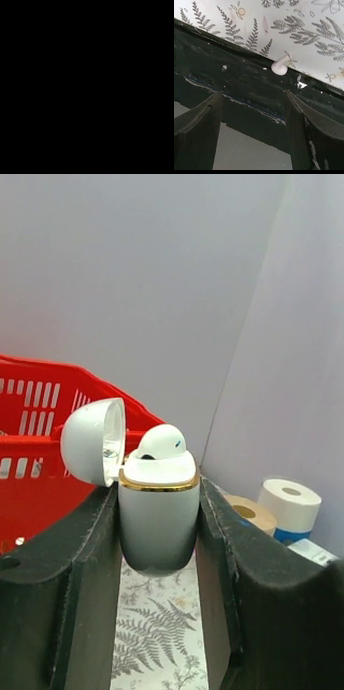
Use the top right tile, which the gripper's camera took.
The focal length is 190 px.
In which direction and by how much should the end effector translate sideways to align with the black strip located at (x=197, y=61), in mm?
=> About 75 mm left, I think.
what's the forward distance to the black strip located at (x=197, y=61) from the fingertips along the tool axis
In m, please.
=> The black strip located at (x=197, y=61) is 0.090 m ahead.
